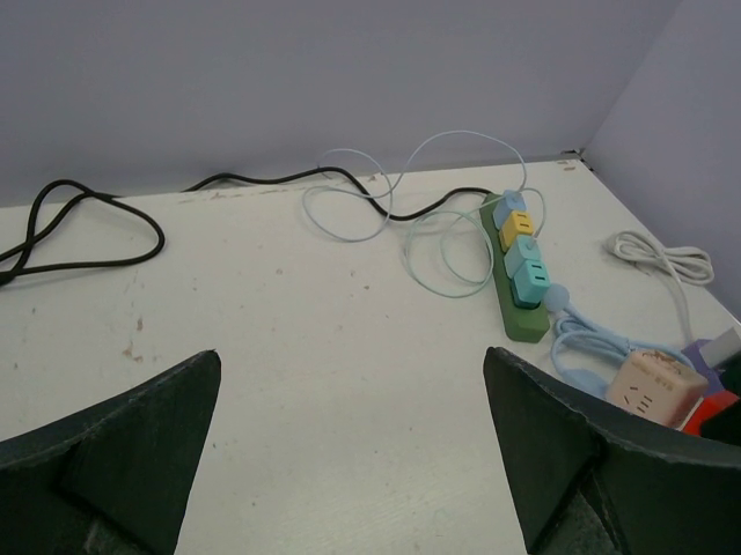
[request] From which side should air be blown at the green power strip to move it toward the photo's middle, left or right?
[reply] right
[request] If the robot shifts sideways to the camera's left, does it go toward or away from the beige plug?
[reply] away from
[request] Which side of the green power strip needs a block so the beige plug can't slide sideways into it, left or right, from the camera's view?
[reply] right
